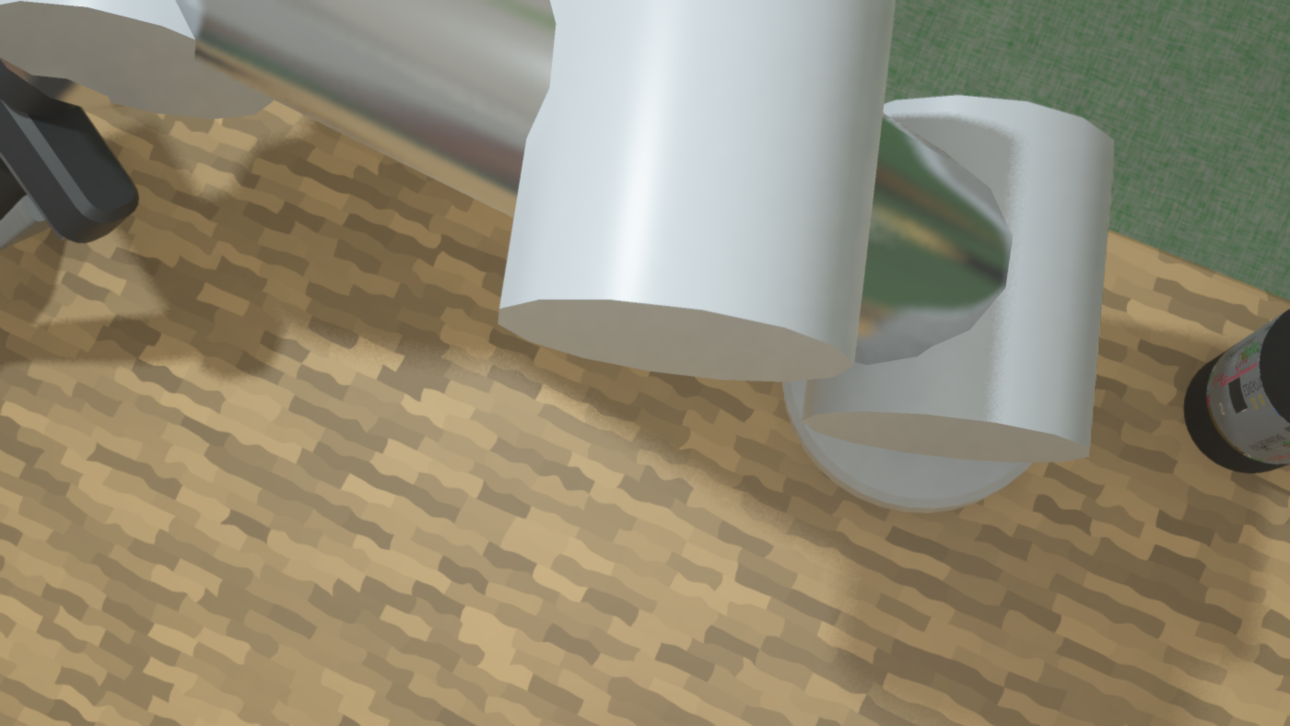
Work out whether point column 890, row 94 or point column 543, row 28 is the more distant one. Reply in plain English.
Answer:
Comparing point column 543, row 28 and point column 890, row 94, the more distant object is point column 890, row 94.
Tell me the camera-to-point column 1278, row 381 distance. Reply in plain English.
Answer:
The depth of point column 1278, row 381 is 548 mm.
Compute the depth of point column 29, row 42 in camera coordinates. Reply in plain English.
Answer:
Point column 29, row 42 lies at roughly 488 mm from the camera.
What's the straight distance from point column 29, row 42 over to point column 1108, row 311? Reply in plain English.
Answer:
Point column 1108, row 311 lies at a distance from point column 29, row 42 of about 498 mm.
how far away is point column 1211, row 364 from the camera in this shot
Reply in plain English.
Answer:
Relative to the camera, point column 1211, row 364 sits at a depth of 656 mm.
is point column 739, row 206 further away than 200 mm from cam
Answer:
yes
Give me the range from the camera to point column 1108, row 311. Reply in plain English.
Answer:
Looking through the camera, point column 1108, row 311 is about 693 mm away.
